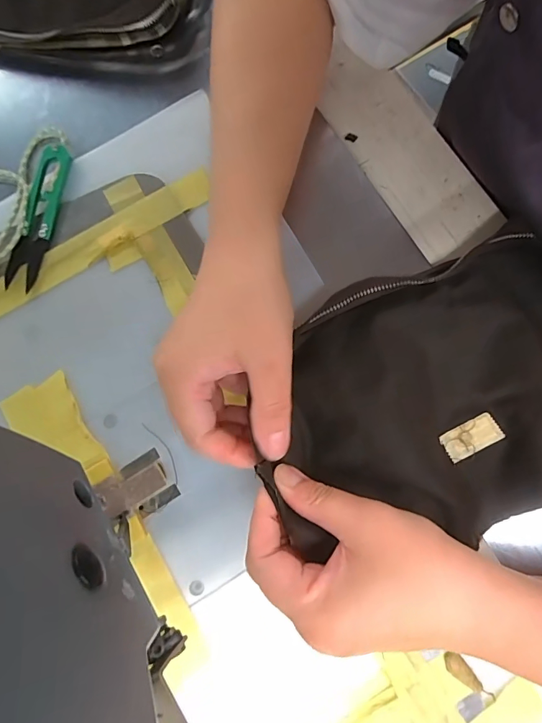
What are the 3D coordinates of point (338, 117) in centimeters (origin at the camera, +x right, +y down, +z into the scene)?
(5.4, -18.5, 30.5)

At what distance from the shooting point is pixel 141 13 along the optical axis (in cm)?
29.9

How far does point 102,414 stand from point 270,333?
14.2cm

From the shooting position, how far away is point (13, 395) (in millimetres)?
286

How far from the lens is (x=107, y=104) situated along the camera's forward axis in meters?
0.32

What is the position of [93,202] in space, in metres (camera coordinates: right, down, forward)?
(-0.124, -0.113, 0.304)

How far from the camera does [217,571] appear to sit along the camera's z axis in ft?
0.84

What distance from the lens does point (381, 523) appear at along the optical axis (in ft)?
0.62

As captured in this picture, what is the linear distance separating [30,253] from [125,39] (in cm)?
17.8

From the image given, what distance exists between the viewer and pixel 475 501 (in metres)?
0.23

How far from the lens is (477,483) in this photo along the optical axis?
235 millimetres

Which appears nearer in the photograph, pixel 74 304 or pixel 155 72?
pixel 74 304

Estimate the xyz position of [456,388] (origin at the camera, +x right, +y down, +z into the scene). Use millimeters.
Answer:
(118, 17, 247)

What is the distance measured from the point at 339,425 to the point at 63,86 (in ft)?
1.11

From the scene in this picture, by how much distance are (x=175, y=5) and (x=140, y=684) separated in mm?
401

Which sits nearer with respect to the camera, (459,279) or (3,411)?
(459,279)

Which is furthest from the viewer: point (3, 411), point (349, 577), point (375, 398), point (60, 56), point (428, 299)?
point (60, 56)

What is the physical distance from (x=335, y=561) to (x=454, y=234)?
22.9cm

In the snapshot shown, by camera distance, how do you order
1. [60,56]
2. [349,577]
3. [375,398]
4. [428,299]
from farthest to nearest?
1. [60,56]
2. [428,299]
3. [375,398]
4. [349,577]

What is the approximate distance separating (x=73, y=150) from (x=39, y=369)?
0.534ft

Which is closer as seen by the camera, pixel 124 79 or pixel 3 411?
pixel 3 411

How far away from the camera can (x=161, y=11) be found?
0.30m

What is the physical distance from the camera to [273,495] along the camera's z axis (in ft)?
0.69
